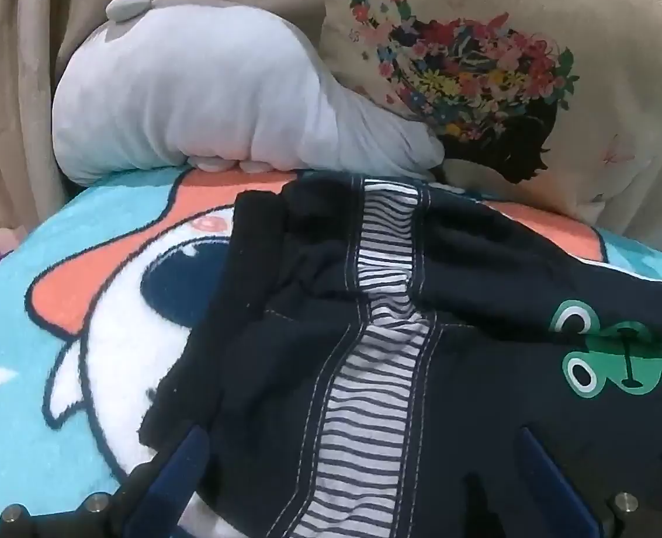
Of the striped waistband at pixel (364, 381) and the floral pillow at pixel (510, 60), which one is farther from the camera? The floral pillow
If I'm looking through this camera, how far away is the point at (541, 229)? Approximately 0.289 metres
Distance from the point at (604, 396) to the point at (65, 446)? Approximately 0.298 metres
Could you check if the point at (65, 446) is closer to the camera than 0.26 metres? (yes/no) Yes
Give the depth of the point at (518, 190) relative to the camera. Approximately 0.309 metres
